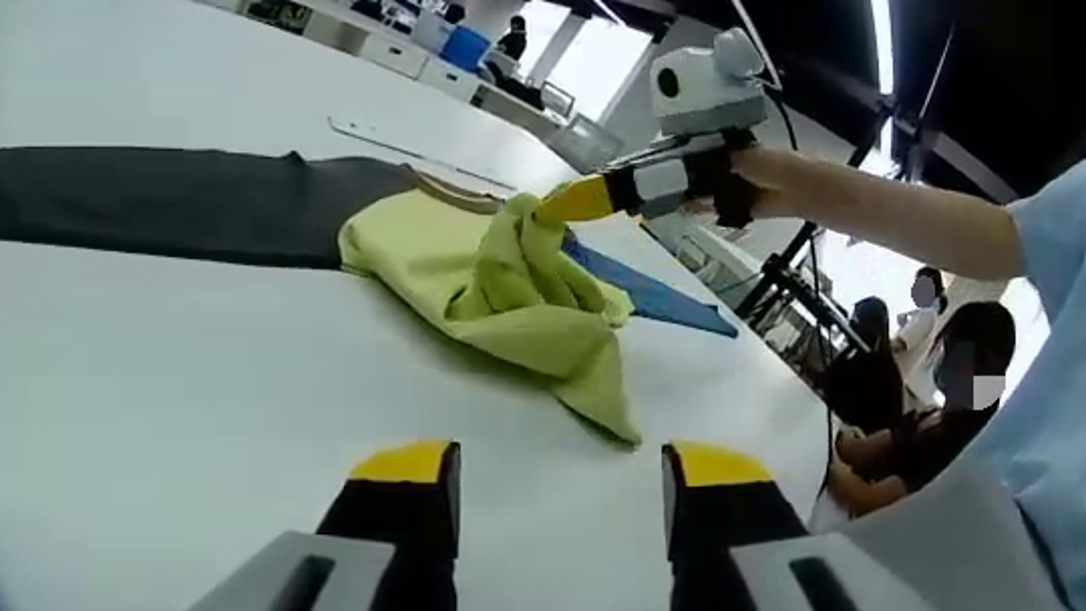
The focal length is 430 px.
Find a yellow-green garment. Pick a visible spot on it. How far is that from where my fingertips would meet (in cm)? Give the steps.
Where the fingertips would meet: pixel (549, 429), depth ≈ 12.4 cm
Yellow-green garment: pixel (493, 282), depth ≈ 26.5 cm
Ahead = object depth − fingertip depth = 26.5 − 12.4 = 14.1 cm
Right of the fingertips ≈ -3.8 cm
Down from the fingertips ≈ -4.0 cm
Straight-line distance = √(ahead² + right² + down²) = √(14.1² + (-3.8)² + (-4.0)²) = 15.1 cm
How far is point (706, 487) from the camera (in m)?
0.088
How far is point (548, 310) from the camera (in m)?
0.257
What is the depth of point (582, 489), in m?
0.201
